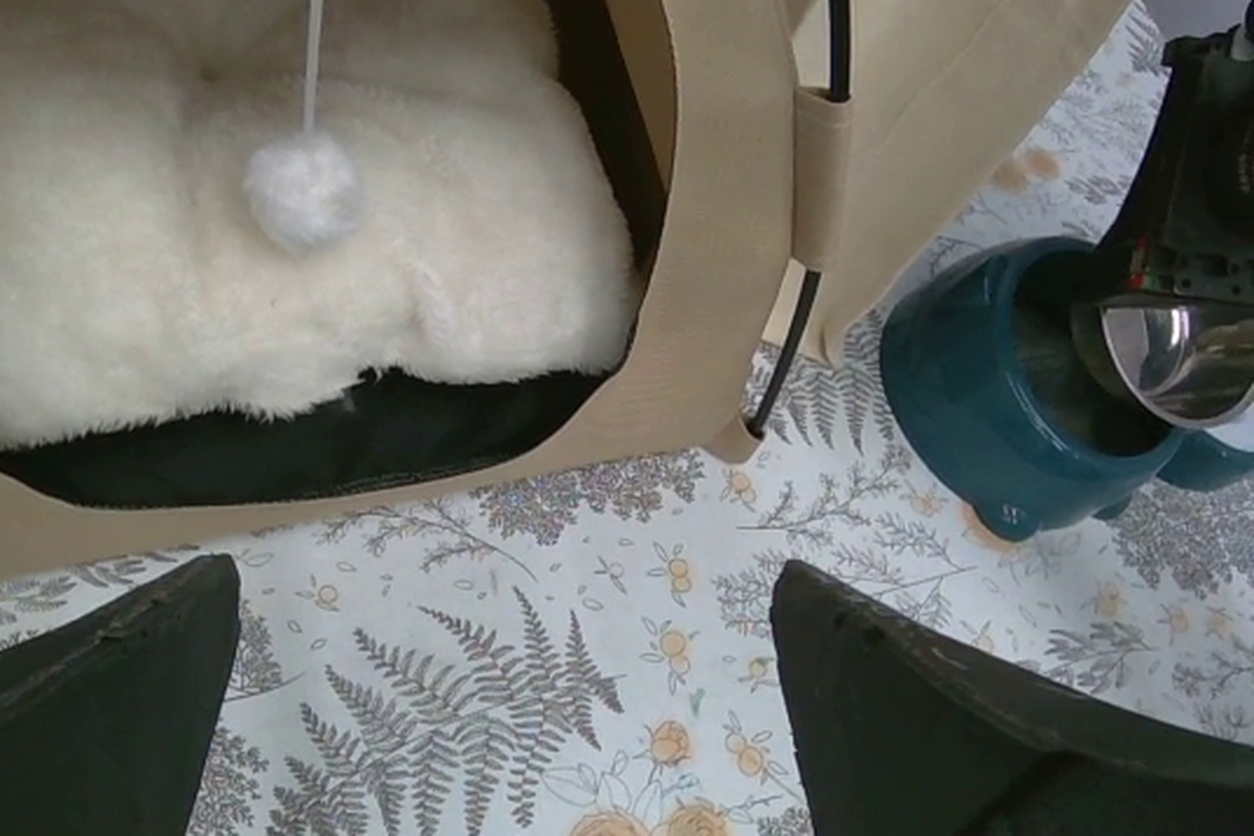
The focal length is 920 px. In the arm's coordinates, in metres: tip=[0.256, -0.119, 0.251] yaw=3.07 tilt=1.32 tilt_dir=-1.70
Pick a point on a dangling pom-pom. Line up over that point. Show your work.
Dangling pom-pom: at (302, 183)
Spot straight below the gripper: (348, 763)
Gap right in the picture ≈ -0.044 m
Gap up in the picture ≈ 0.161 m
Picture right, in the arm's axes = (cos(yaw), sin(yaw)) = (cos(3.07), sin(3.07)) = (-0.997, 0.072)
Picture up, in the arm's axes = (-sin(yaw), cos(yaw)) = (-0.072, -0.997)
Move = gap right × picture right + gap up × picture up = -0.044 × (-0.997, 0.072) + 0.161 × (-0.072, -0.997) = (0.032, -0.164) m
Goal = tip + move = (0.256, -0.119) + (0.032, -0.164) = (0.288, -0.283) m
Distance to move = √(0.032² + (-0.164)²) = 0.167 m
Lined up before moving (within 0.02 m)? 0.167 ≥ 0.02, so no
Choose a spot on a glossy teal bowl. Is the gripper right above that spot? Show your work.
Glossy teal bowl: at (1004, 415)
Spot straight below the gripper: (348, 763)
Gap right in the picture ≈ 0.310 m
Gap up in the picture ≈ 0.177 m
Picture right, in the arm's axes = (cos(yaw), sin(yaw)) = (cos(3.07), sin(3.07)) = (-0.997, 0.072)
Picture up, in the arm's axes = (-sin(yaw), cos(yaw)) = (-0.072, -0.997)
Move = gap right × picture right + gap up × picture up = 0.310 × (-0.997, 0.072) + 0.177 × (-0.072, -0.997) = (-0.322, -0.154) m
Goal = tip + move = (0.256, -0.119) + (-0.322, -0.154) = (-0.066, -0.273) m
Distance to move = √((-0.322)² + (-0.154)²) = 0.357 m
Lined up (within 0.02 m)? 0.357 ≥ 0.02, so no
